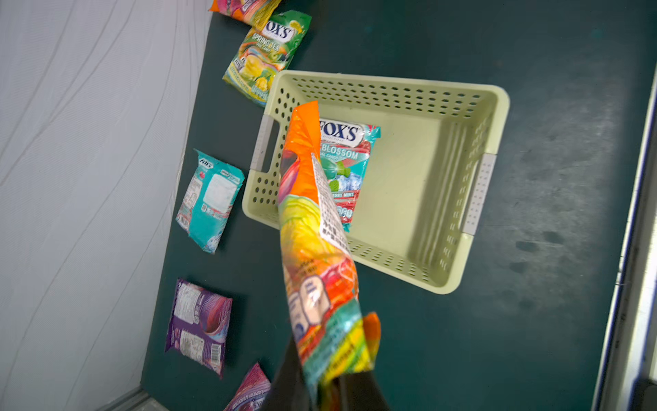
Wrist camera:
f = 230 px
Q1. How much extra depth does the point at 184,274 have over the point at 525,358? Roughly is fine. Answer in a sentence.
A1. The gap is 22 cm.

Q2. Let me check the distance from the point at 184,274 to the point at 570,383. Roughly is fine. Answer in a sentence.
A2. It's about 62 cm.

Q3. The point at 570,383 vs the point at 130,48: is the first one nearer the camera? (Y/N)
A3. Y

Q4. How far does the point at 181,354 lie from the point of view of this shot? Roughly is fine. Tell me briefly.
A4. Around 48 cm.

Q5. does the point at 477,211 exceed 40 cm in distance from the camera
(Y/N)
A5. N

